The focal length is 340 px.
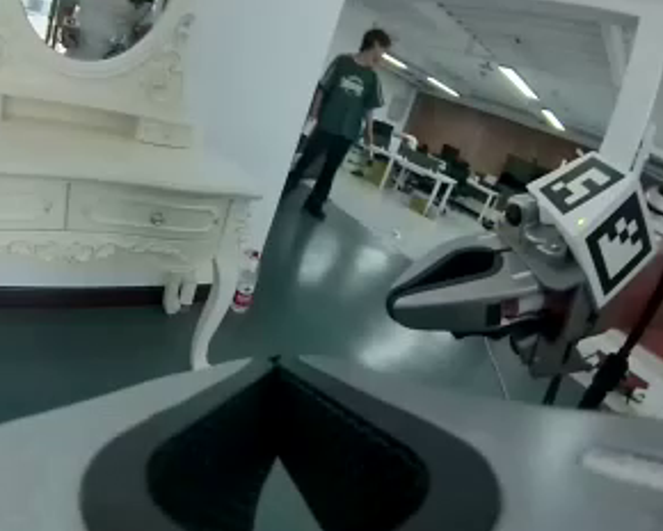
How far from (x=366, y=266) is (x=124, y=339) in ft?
5.906

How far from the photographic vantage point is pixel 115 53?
0.798 meters

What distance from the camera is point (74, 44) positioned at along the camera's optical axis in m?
0.710

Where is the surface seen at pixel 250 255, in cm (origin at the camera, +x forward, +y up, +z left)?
(161.7, 4.3, 38.3)

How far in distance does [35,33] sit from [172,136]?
0.527 metres

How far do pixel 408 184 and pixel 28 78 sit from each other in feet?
15.707

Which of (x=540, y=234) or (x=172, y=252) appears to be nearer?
(x=540, y=234)

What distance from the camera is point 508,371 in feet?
6.995

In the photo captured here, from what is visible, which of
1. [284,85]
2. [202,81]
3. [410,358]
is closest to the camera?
[202,81]

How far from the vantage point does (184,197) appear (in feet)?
2.572

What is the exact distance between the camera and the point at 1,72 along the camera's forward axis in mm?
592

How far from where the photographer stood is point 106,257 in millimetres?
735

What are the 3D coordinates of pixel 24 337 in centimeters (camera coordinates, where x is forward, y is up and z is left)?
(96.2, -31.7, 108.7)

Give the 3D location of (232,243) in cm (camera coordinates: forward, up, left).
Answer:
(93.9, 5.7, 27.7)

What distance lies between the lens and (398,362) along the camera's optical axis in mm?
1828

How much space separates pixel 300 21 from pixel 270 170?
0.627m

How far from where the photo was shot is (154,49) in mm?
838

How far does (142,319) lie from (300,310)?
32.80 inches

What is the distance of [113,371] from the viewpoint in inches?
41.65

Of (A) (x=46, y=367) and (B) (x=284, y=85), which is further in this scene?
(B) (x=284, y=85)

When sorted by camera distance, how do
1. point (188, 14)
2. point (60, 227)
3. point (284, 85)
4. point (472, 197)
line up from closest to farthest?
point (60, 227) → point (188, 14) → point (284, 85) → point (472, 197)

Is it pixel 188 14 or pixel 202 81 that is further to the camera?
pixel 202 81

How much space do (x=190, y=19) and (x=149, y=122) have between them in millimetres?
370
